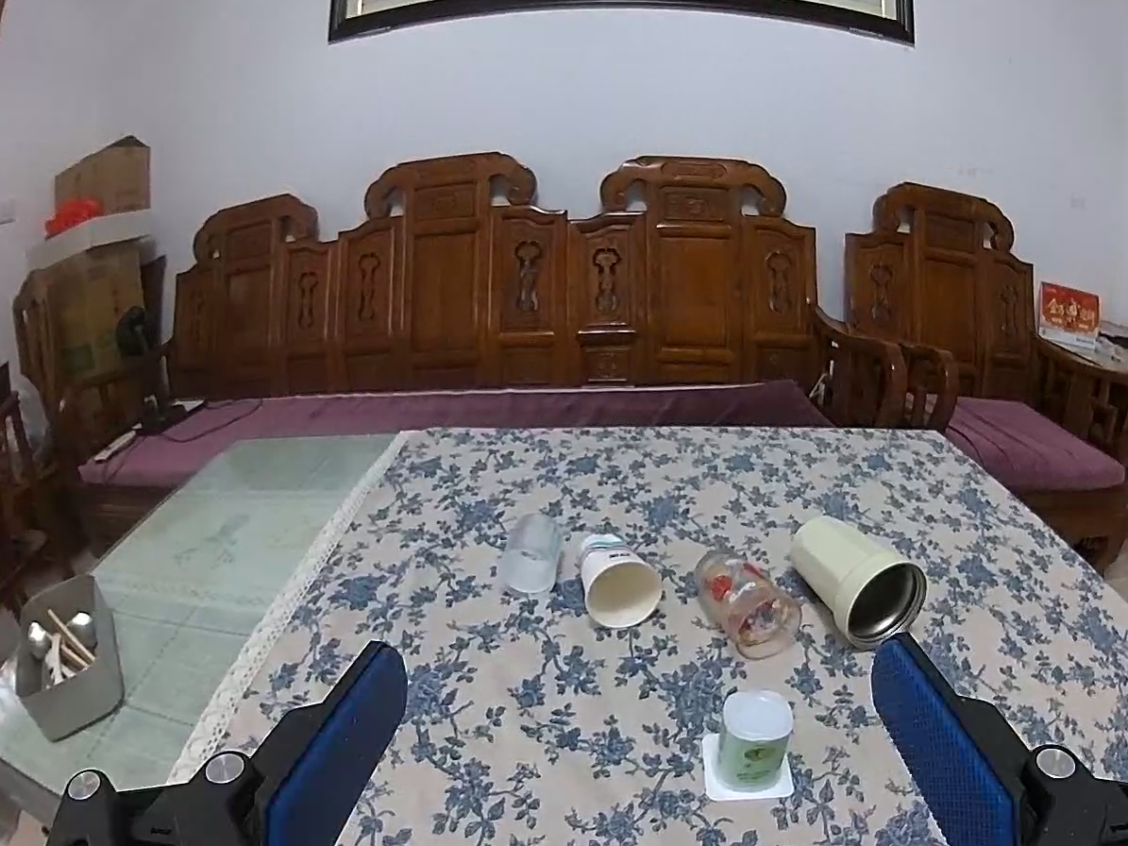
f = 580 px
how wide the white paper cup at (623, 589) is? 0.074 m
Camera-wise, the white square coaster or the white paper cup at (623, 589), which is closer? The white square coaster
